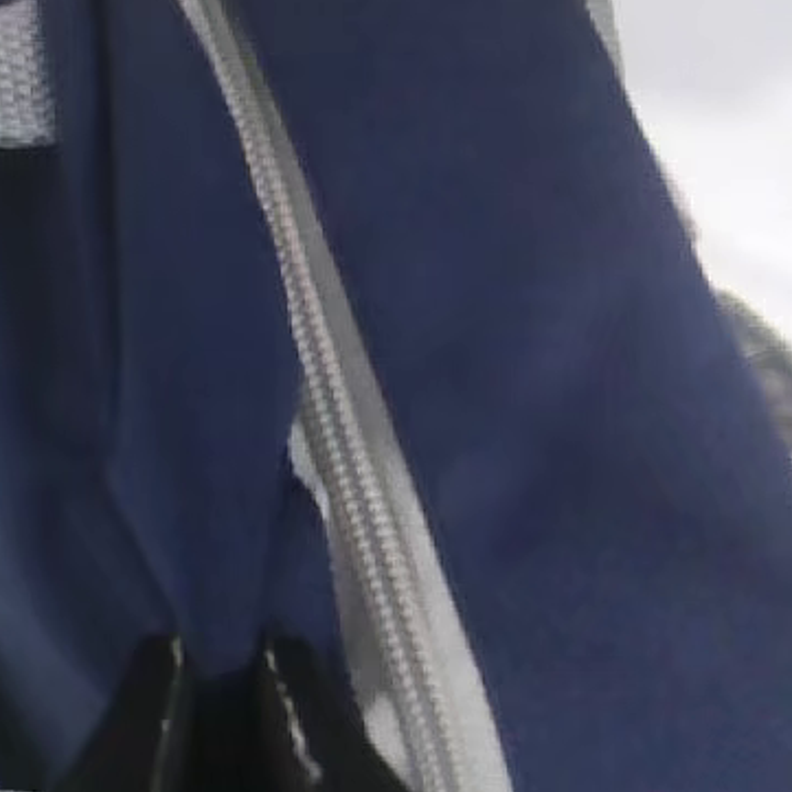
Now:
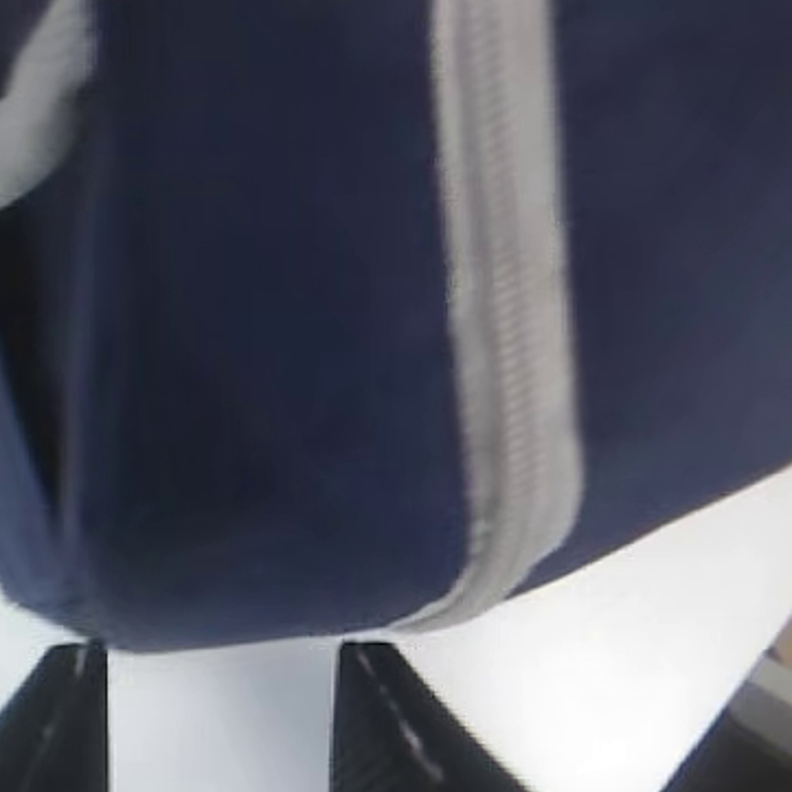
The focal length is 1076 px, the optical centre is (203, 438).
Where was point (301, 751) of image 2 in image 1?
out of view
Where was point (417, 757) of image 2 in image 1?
on the gripper
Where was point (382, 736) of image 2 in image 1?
on the gripper
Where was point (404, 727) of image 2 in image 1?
on the gripper
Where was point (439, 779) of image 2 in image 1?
on the gripper
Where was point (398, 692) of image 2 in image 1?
on the gripper
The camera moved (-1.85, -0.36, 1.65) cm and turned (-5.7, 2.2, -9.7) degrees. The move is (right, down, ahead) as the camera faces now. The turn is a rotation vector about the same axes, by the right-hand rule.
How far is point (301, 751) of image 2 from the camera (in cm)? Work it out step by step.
In image 1: out of view, so can't triangulate
Depth by eye: about 32.3 cm
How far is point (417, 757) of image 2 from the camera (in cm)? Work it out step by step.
In image 1: it moves with the camera, so can't triangulate
Depth by eye: about 9.0 cm
